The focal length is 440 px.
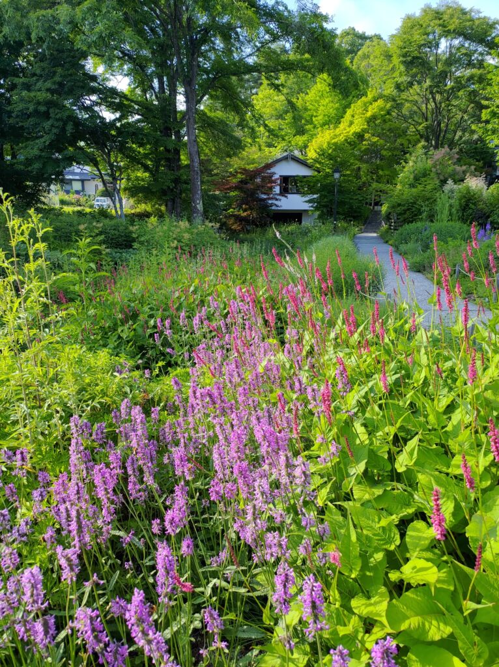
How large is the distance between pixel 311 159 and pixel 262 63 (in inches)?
724

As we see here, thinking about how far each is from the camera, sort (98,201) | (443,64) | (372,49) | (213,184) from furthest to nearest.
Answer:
(98,201)
(372,49)
(443,64)
(213,184)

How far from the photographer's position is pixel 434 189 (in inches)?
957

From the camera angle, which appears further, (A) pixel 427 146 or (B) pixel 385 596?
(A) pixel 427 146

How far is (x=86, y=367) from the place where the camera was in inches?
119

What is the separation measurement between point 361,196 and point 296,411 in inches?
1406

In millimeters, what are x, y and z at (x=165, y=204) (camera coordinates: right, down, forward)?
(-4416, -6788, 23406)

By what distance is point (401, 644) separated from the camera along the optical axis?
1.27 meters

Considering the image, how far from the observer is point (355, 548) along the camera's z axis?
1443mm

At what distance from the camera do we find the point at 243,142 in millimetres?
23547

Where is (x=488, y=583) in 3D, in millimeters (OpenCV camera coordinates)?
(691, 725, 1284)

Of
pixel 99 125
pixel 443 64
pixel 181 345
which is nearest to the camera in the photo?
pixel 181 345

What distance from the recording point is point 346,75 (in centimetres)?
1791

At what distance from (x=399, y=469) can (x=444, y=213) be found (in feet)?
62.4

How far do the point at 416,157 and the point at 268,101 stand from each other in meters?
21.0

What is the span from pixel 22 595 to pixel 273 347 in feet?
6.86

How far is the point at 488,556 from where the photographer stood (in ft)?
4.33

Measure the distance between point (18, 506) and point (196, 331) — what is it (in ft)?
7.50

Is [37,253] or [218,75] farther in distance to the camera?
[218,75]

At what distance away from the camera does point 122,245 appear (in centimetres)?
1523

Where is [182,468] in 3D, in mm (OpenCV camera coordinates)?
(-278, 561, 1849)

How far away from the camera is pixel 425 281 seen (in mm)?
10539

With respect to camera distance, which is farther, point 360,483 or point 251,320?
point 251,320
